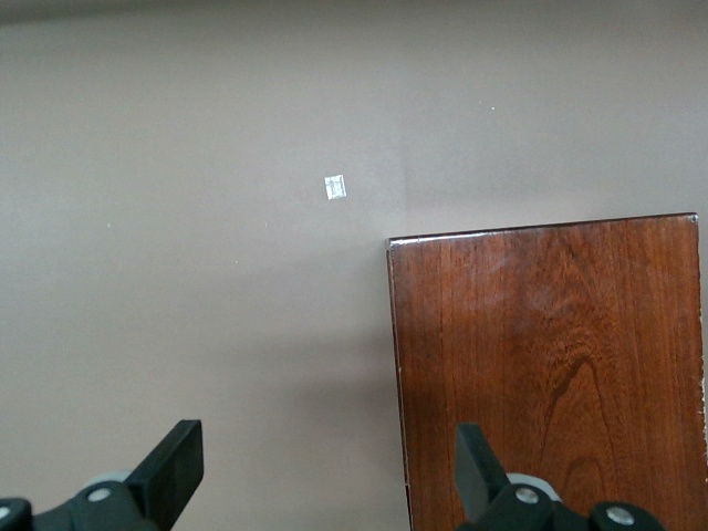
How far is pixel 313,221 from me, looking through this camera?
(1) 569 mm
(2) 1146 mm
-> (1)
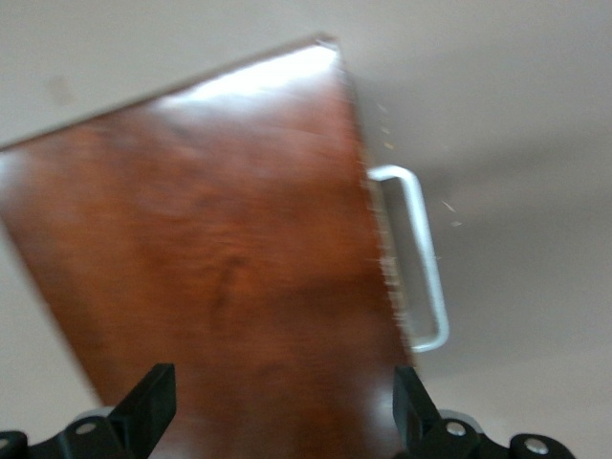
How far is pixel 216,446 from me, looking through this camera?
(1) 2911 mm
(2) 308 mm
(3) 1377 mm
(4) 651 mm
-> (2)
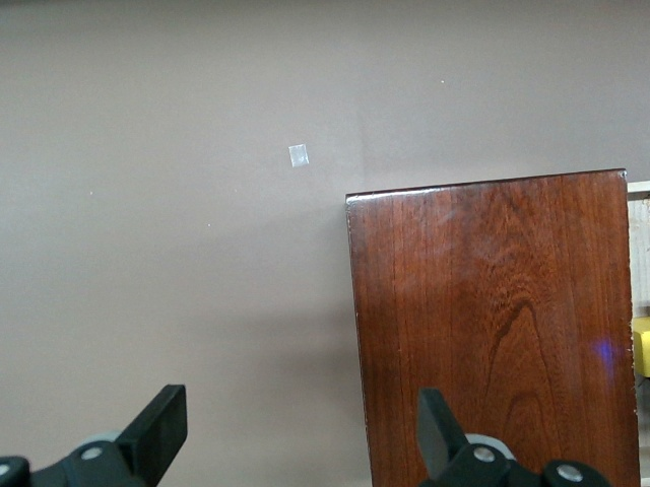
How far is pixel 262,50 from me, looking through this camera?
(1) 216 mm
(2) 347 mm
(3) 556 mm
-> (3)
